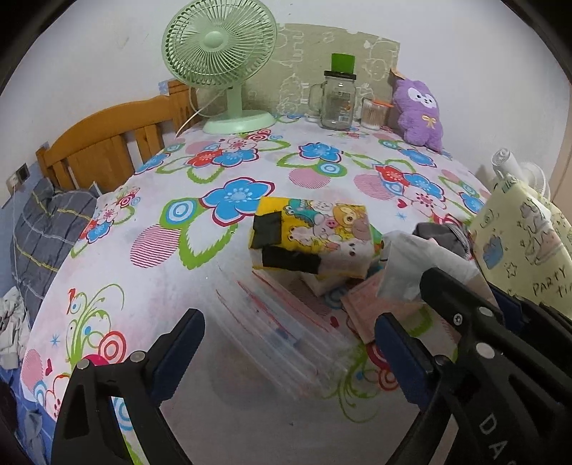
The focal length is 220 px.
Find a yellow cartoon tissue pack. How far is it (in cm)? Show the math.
Location: (320, 238)
Opposite edges: (251, 230), (373, 243)
Size in pixels = sqrt((373 - 251)^2 + (243 - 230)^2) = 123 px
True size ≈ 7.3 cm
Depth = focal length * true size / size in pixels = 220 * 7.3 / 123 = 13.1 cm
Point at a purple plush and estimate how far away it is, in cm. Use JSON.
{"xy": [420, 123], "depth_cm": 39.8}
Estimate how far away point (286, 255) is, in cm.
12.5
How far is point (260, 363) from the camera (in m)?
0.121
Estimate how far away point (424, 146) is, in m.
0.443
